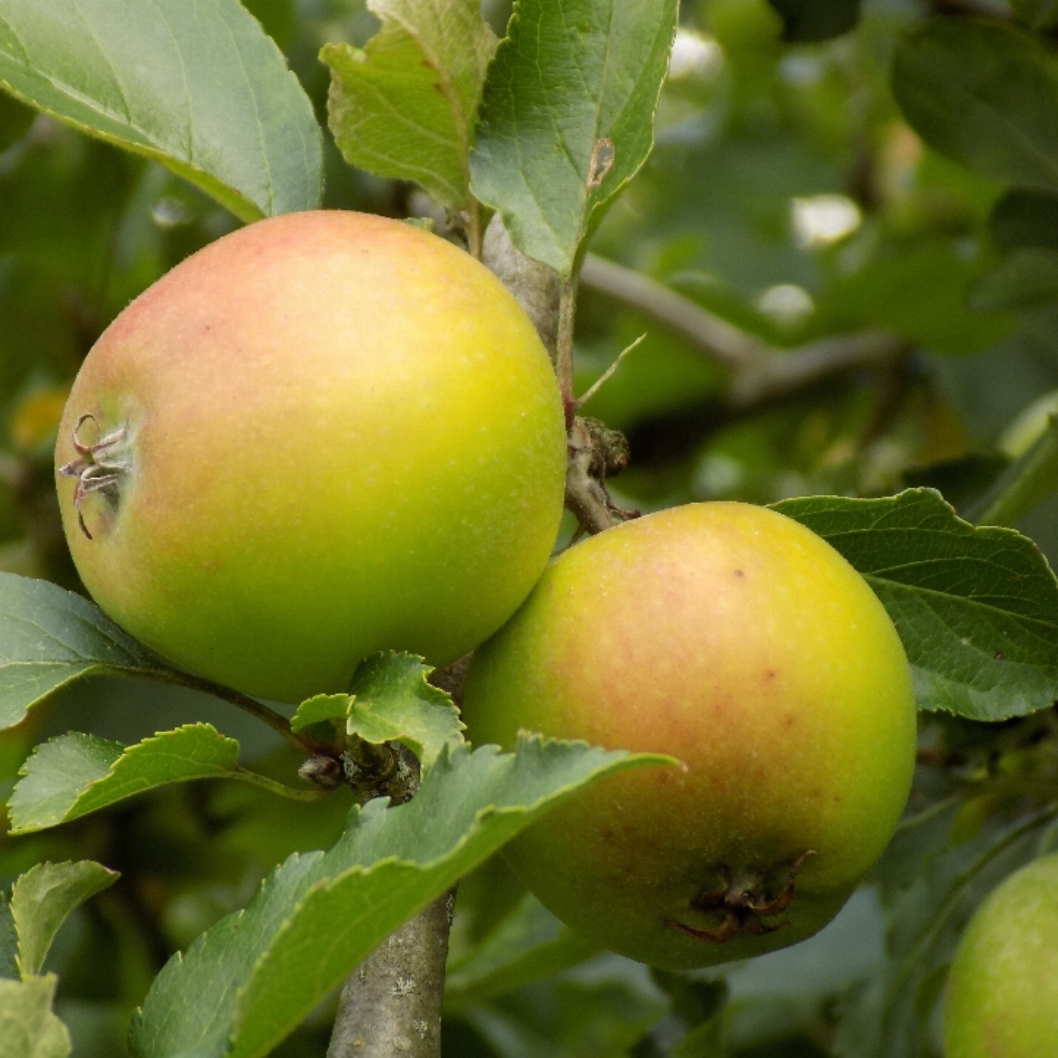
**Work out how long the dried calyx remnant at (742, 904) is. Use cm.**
2.0

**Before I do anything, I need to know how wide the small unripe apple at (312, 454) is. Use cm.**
6.2

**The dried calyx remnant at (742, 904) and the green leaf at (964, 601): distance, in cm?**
6.2

